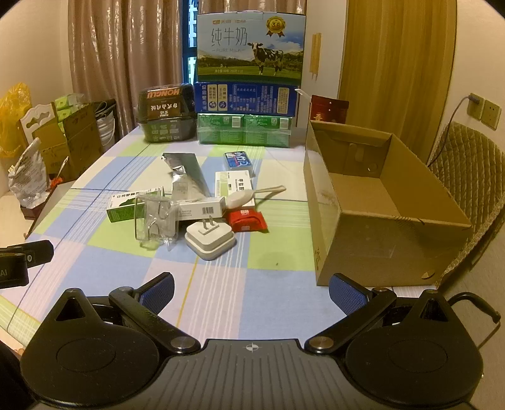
Question: Estimate the physical length of the red packet at [242, 219] from the picture. No need to be exact.
Answer: 6 cm.

Question: How much is the width of the red packet at [242, 219]? No need to be exact.
Answer: 4 cm.

Question: Looking at the picture, what's the actual width of the long white barcode box at [192, 209]? No need to be exact.
Answer: 3 cm.

Question: How big is the long white barcode box at [192, 209] along its longest side? No need to be exact.
Answer: 7 cm.

Question: From the long white barcode box at [192, 209], how far is the red packet at [242, 219]? No need to be exact.
Answer: 8 cm.

